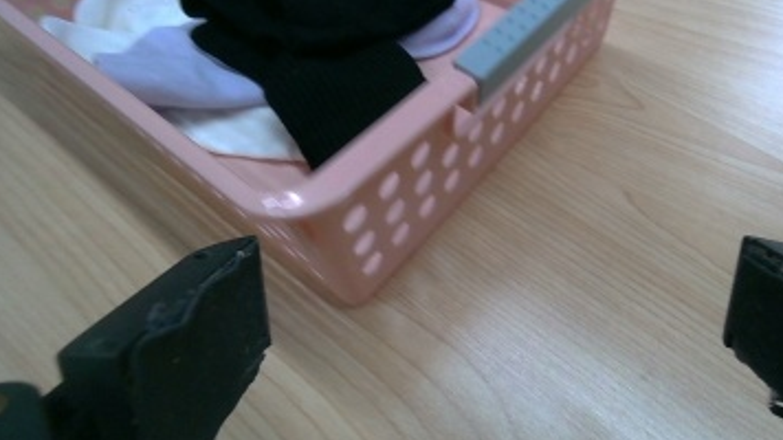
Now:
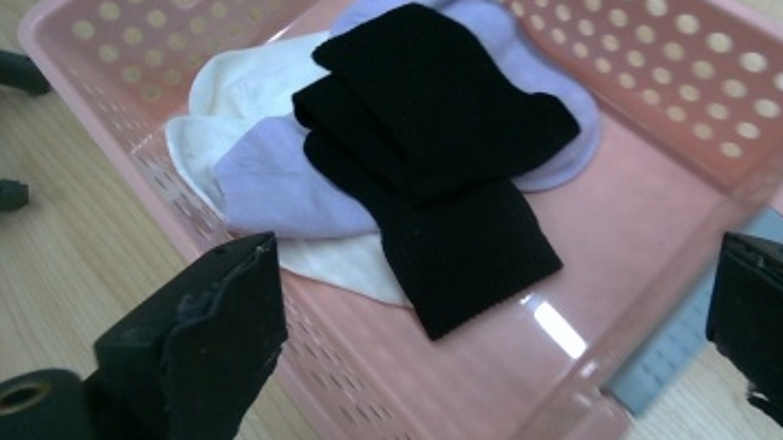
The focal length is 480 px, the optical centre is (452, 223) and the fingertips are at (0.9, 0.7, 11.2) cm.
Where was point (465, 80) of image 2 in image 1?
out of view
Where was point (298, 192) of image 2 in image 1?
[180, 66]
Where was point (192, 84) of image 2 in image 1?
[80, 5]
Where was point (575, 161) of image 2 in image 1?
[456, 30]
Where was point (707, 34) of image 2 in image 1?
out of view
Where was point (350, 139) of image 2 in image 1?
[232, 13]
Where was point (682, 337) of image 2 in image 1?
[520, 18]
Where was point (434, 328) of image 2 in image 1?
[316, 158]
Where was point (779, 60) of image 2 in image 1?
out of view
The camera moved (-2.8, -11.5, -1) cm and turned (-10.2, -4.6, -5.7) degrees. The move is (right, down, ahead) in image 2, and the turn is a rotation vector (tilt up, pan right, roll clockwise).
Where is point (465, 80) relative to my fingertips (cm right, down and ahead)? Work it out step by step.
In image 1: out of view, so can't triangulate
Depth by eye ≈ 24.1 cm
Right of the camera = (x − centre x) × depth ÷ focal length = (465 − 452) × 24.1 ÷ 480 = 0.7 cm
Down from the camera = (y − centre y) × depth ÷ focal length = (80 − 223) × 24.1 ÷ 480 = -7.2 cm
From the fingertips = (right, down, depth) − fingertips = (0.7, -7.2, 24.1) − (0.9, 0.7, 11.2) = (-0.2, -7.9, 12.9) cm
Would closing now pinch that exact spot? no
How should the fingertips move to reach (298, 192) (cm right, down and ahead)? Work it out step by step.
In image 1: (180, 66)
Lens distortion: small
Corrected for the turn = (180, 66) rotated by (10.2, 4.6, 5.7) degrees = (231, -53)
Shift in y = -53 − 192 = -245 px
Pixels from centre = -53 − 223 = -276 px
Depth = (focal length × move down − pixels from centre × move ahead) ÷ shift = (480 × (-11.5) − (-276) × (-1)) ÷ (-245) = (-5520 − 276) ÷ (-245) = -5796 ÷ (-245) = 23.7 cm
Right of the camera = (x − centre x) × depth ÷ focal length = (298 − 452) × 23.7 ÷ 480 = -7.6 cm
Down from the camera = (y − centre y) × depth ÷ focal length = (192 − 223) × 23.7 ÷ 480 = -1.5 cm
From the fingertips = (right, down, depth) − fingertips = (-7.6, -1.5, 23.7) − (0.9, 0.7, 11.2) = (-8.5, -2.2, 12.5) cm
Would closing now pinch that exact spot? no
